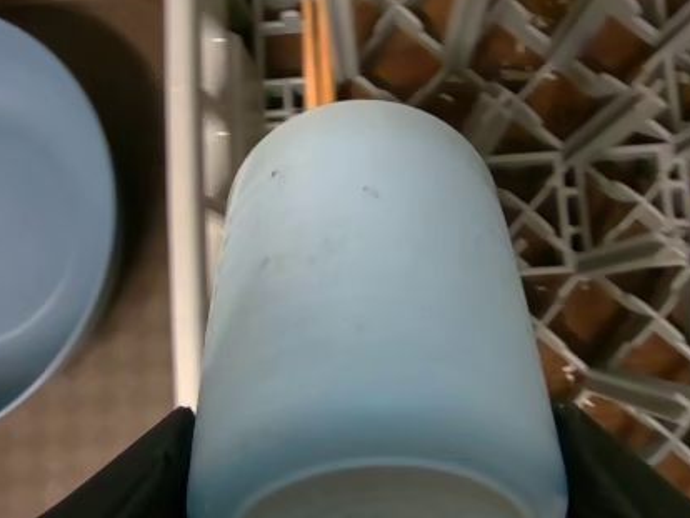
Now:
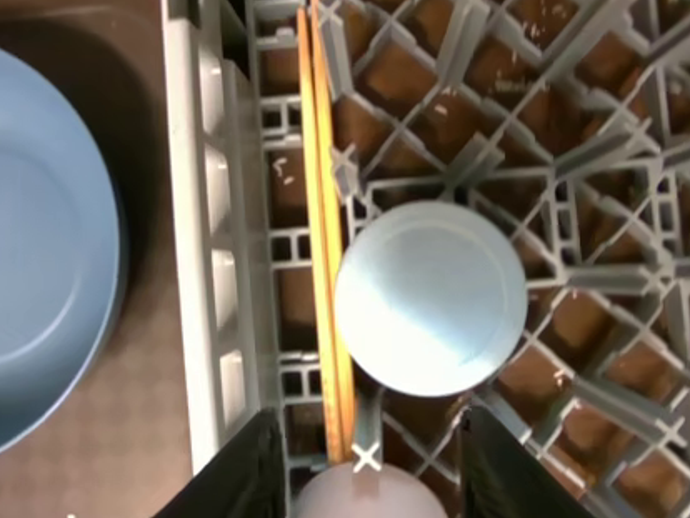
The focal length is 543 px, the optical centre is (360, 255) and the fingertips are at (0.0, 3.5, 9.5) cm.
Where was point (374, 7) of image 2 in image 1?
out of view
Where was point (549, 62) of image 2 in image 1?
[554, 47]
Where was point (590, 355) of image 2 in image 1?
[602, 349]
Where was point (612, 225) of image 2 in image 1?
[622, 210]
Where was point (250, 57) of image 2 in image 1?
[255, 39]
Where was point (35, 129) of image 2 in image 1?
[38, 108]
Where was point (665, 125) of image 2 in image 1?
[676, 113]
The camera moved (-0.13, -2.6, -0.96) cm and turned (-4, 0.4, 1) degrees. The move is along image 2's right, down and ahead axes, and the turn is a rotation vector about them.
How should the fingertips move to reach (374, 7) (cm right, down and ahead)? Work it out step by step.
Match in image 1: out of view, so can't triangulate
Estimated depth ≈ 26.7 cm
Right of the camera = (x - centre x) × depth / focal length = (374 - 360) × 26.7 / 543 = 0.7 cm
Down from the camera = (y - centre y) × depth / focal length = (7 - 255) × 26.7 / 543 = -12.2 cm
From the fingertips = (right, down, depth) - fingertips = (0.7, -12.2, 26.7) - (0.0, 3.5, 9.5) = (0.7, -15.7, 17.2) cm
Would the fingertips close on that exact spot? no
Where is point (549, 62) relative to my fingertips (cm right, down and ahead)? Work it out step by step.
Match in image 1: (554, 47)
Lens distortion: small
Without the rotation = (554, 47) rotated by (4, -0.4, -1) degrees = (551, -1)
Disparity in y = -1 - 62 = -63 px
Pixels from centre = -1 - 255 = -256 px
Depth = (focal length × move down - pixels from centre × move ahead) / disparity = (543 × (-2.6) - (-256) × (-0.96)) / (-63) = (-1411.8 - 245.76) / (-63) = -1657.56 / (-63) = 26.3 cm
Right of the camera = (x - centre x) × depth / focal length = (549 - 360) × 26.3 / 543 = 9.2 cm
Down from the camera = (y - centre y) × depth / focal length = (62 - 255) × 26.3 / 543 = -9.3 cm
From the fingertips = (right, down, depth) - fingertips = (9.2, -9.3, 26.3) - (0.0, 3.5, 9.5) = (9.2, -12.8, 16.8) cm
Would the fingertips close on that exact spot? no
